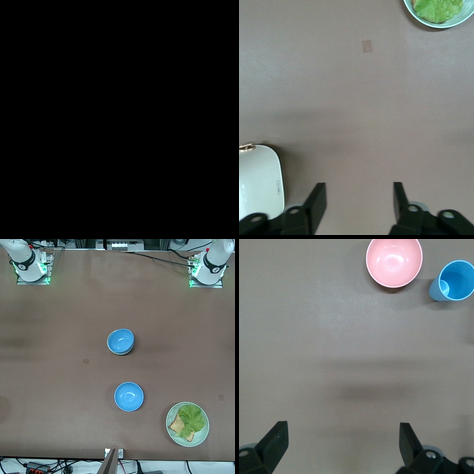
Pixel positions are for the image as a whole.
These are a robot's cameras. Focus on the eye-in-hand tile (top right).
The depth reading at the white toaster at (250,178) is 42 centimetres.
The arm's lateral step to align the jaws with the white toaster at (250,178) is 26 centimetres left.
